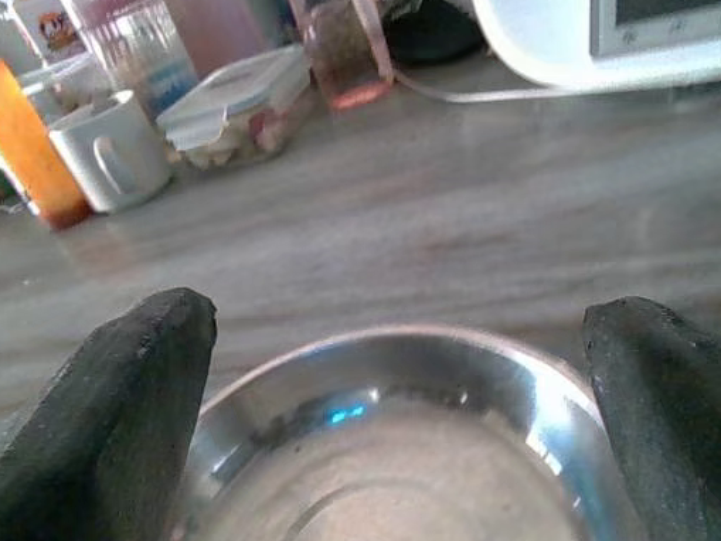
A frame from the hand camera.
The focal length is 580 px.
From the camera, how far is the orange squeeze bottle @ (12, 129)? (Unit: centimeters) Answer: The depth is 49.2 centimeters.
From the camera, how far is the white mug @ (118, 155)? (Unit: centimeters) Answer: The depth is 49.1 centimeters.
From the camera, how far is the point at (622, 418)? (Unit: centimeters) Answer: The depth is 8.8 centimeters.
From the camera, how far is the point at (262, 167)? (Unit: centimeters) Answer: The depth is 49.3 centimeters.
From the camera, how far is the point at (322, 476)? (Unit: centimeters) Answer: The depth is 20.5 centimeters.
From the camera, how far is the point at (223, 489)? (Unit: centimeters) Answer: The depth is 21.4 centimeters.
